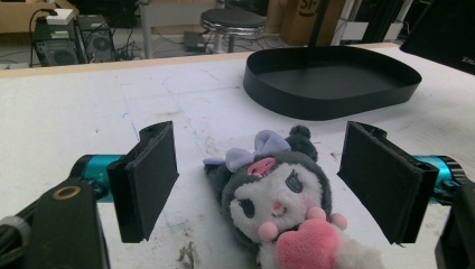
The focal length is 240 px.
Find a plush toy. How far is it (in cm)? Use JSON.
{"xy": [271, 183], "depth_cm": 13.8}
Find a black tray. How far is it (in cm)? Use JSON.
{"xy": [322, 83], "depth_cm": 37.9}
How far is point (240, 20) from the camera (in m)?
1.112
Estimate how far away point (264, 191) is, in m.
0.137
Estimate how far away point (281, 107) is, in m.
0.285
